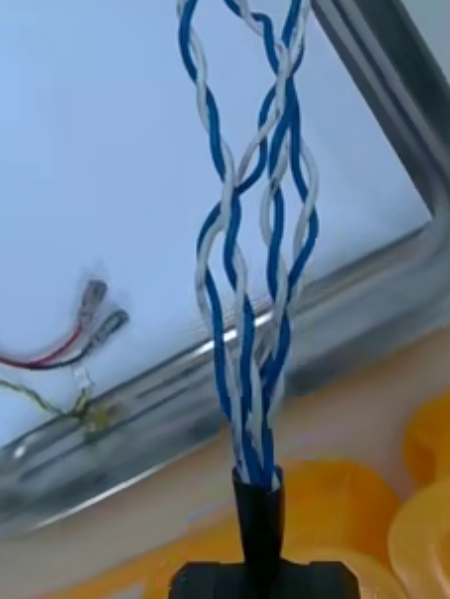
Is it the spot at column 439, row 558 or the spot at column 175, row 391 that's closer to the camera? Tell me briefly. the spot at column 439, row 558
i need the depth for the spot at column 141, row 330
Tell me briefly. Close to 30.9 centimeters.
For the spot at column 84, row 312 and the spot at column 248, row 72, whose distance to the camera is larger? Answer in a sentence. That would be the spot at column 84, row 312.
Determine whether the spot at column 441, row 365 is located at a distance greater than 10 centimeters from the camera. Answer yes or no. yes
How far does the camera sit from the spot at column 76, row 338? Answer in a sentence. I'd estimate 31.5 centimeters.
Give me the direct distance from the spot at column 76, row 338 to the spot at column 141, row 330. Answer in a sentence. My estimate is 2.7 centimeters.
